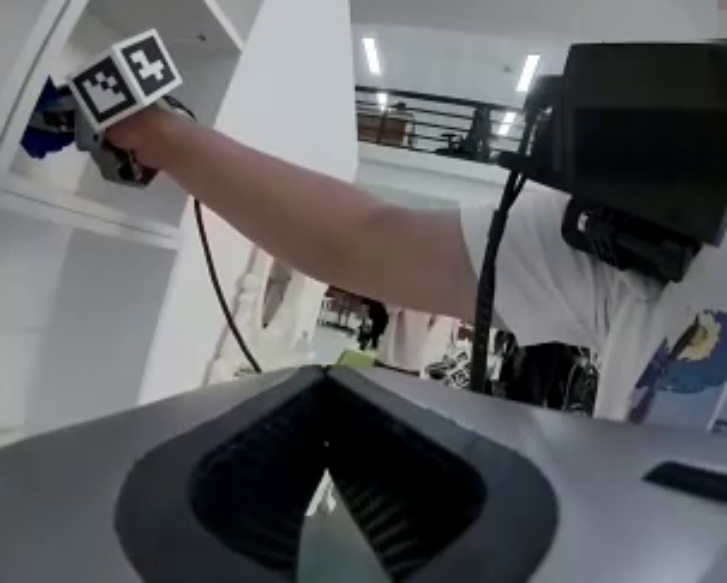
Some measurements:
Q1. Less than 91cm between the lens and the surface at x=85, y=61?
A1. yes

Q2. Less than 200cm between the lens and the surface at x=591, y=3?
A2. no

Q3. Less than 700cm between the lens and the surface at x=562, y=5?
A3. yes

Q4. Less than 50cm between the lens and the surface at x=296, y=5?
A4. no

Q5. Less than 50cm between the lens and the surface at x=13, y=205?
A5. yes

Q6. Less than 60cm between the lens and the surface at x=272, y=351?
A6. no

Q7. Depth estimate for the surface at x=447, y=82, please.
A7. 488cm

